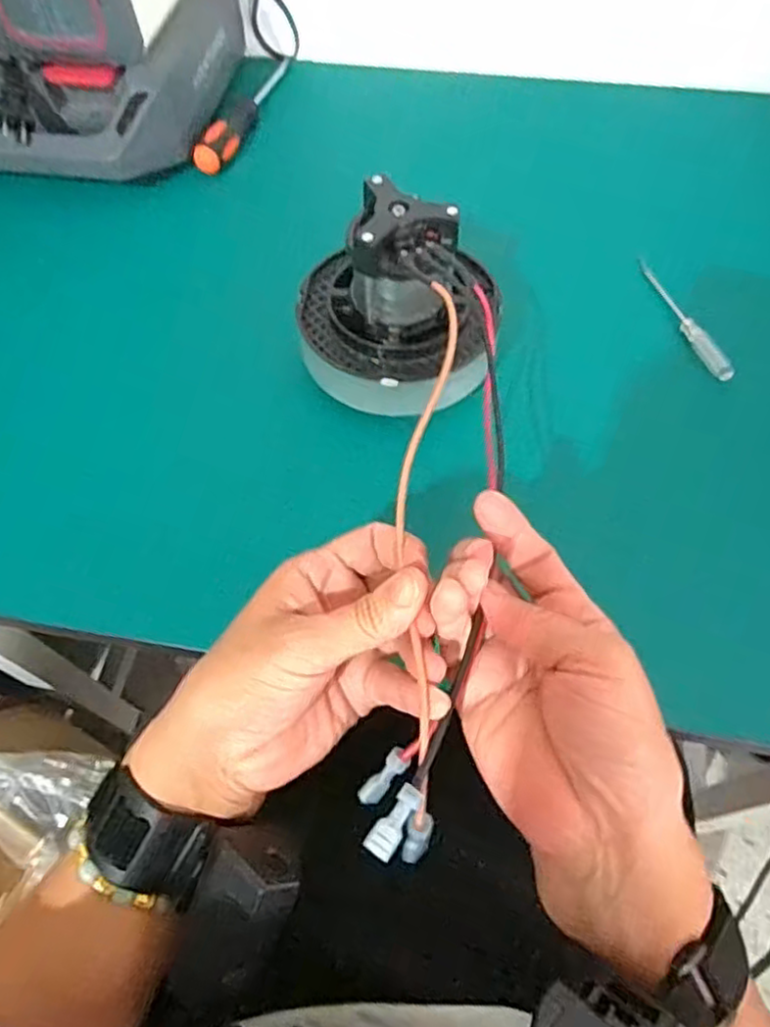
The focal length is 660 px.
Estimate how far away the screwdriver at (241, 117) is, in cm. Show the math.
Opposite edges: (284, 57), (200, 173)
Actual span parallel to the image plane ≈ 12.8 cm
Apparent span = √((284 - 200)² + (173 - 57)²) = 143 px
Depth = focal length × actual span / apparent span = 660 × 12.8 / 143 = 59.1 cm
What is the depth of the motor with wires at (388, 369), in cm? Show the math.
Opposite edges: (388, 177), (409, 866)
Actual span parallel to the image plane ≈ 32.5 cm
Apparent span = √((409 - 388)² + (866 - 177)²) = 689 px
Depth = focal length × actual span / apparent span = 660 × 32.5 / 689 = 31.1 cm
